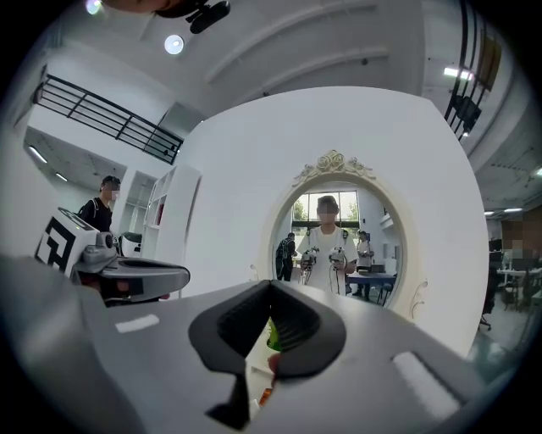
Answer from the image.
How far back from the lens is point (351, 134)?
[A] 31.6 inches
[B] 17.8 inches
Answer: [B]
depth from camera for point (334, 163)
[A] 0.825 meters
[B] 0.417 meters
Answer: [B]
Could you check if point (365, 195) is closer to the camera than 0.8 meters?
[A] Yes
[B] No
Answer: [A]
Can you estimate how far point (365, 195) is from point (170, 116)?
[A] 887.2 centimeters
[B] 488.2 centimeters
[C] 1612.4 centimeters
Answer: [B]
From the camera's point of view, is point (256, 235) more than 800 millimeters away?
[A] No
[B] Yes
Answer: [A]
